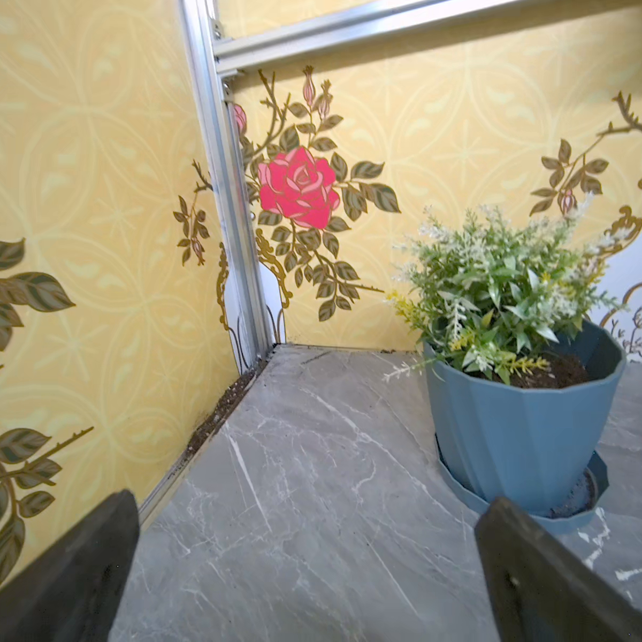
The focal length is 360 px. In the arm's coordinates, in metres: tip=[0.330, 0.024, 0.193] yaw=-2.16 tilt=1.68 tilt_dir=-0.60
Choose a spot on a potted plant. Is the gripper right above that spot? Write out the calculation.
Potted plant: pixel (524, 366)
Spot straight below the gripper: below the picture
Error right in the picture ≈ 0.137 m
Error up in the picture ≈ 0.130 m
Picture right, in the arm's axes = (cos(yaw), sin(yaw)) = (cos(-2.16), sin(-2.16)) = (-0.556, -0.831)
Picture up, in the arm's axes = (-sin(yaw), cos(yaw)) = (0.831, -0.556)
Move = error right · picture right + error up · picture up = 0.137 · (-0.556, -0.831) + 0.130 · (0.831, -0.556) = (0.032, -0.186) m
Goal = tip + move = (0.330, 0.024) + (0.032, -0.186) = (0.362, -0.162) m
Length of the move = √(0.032² + (-0.186)²) = 0.189 m
Lined up (within 0.02 m)? 0.189 ≥ 0.02, so no
